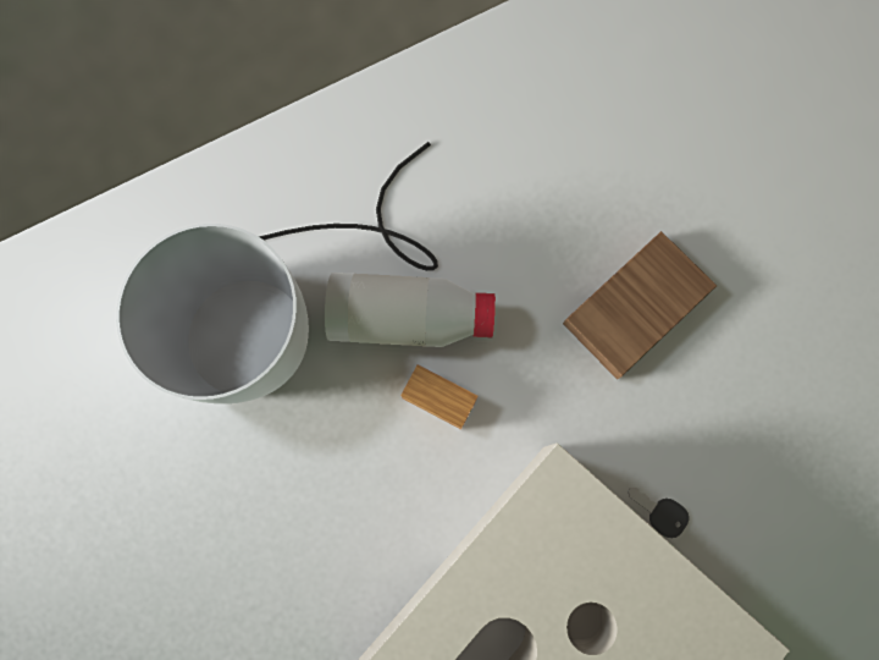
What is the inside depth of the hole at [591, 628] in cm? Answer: 4.2 cm.
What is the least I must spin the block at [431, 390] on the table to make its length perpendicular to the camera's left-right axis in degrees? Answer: 58°.
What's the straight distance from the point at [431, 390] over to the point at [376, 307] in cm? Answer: 6.6 cm.
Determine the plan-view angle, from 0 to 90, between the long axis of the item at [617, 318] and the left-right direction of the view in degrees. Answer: 43°.
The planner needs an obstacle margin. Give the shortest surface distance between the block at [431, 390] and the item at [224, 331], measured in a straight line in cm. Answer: 7.0 cm.
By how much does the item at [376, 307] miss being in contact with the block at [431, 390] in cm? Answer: 1.3 cm.
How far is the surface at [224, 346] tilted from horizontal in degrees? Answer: 0°.
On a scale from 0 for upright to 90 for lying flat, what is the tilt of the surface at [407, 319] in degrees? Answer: 63°.
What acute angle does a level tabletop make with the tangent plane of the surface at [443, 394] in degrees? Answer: 0°.
